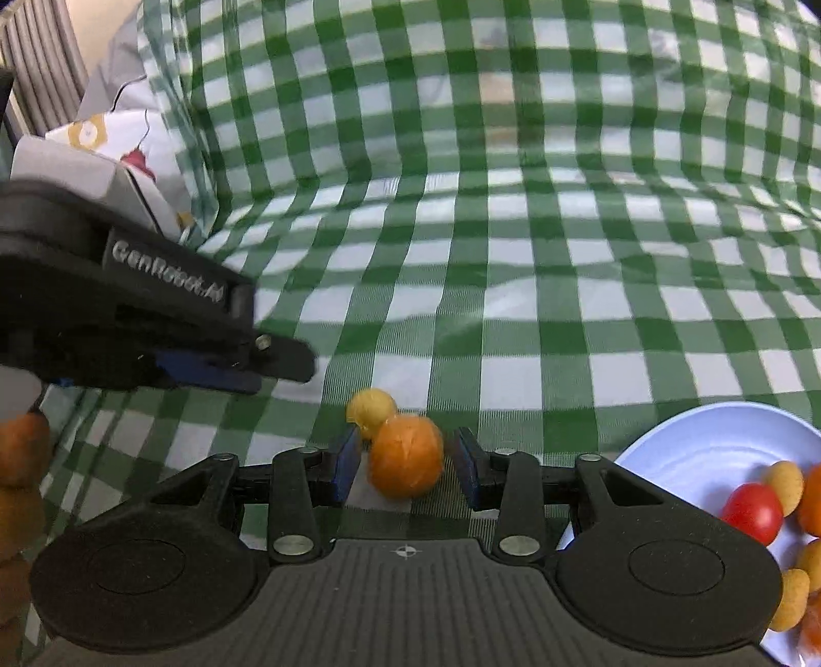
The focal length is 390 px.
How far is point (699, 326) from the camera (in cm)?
18.6
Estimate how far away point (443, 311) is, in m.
0.235
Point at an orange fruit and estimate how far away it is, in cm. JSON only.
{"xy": [406, 459], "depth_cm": 15.7}
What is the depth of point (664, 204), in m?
0.261
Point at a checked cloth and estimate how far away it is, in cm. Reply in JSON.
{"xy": [545, 223], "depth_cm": 27.8}
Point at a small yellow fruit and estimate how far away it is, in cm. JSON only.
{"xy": [372, 406], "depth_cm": 18.5}
